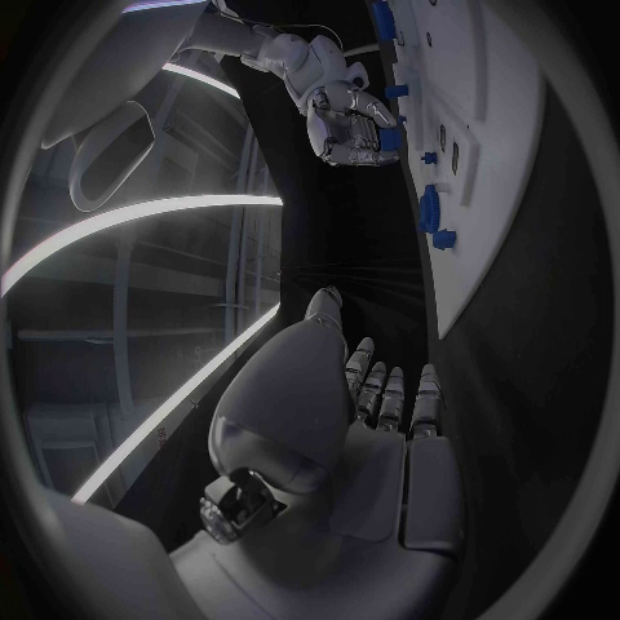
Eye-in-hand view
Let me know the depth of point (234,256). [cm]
213.7 cm

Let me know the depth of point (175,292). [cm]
164.5 cm

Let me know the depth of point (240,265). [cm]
218.5 cm

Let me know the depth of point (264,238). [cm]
249.3 cm

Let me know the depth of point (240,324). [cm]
211.0 cm

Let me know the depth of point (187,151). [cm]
166.3 cm

